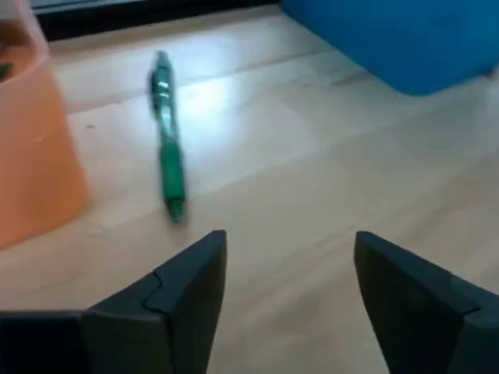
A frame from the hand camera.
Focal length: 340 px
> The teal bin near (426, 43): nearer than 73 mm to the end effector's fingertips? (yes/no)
no
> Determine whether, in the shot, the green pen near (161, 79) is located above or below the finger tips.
above
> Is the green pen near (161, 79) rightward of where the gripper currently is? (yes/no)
no
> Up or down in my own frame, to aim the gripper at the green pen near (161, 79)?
up
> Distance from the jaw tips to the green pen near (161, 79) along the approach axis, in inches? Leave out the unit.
4.4
